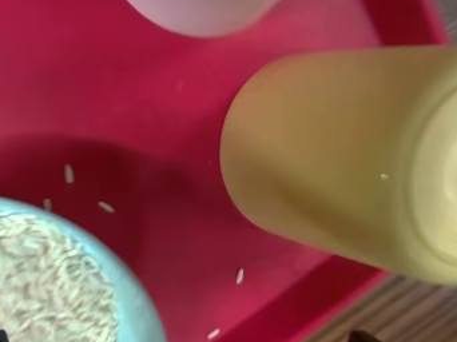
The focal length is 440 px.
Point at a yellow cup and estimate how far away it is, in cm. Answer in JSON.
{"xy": [400, 159], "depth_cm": 9.0}
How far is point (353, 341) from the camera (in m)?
0.091
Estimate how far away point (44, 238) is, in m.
0.144
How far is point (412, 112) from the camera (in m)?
0.089
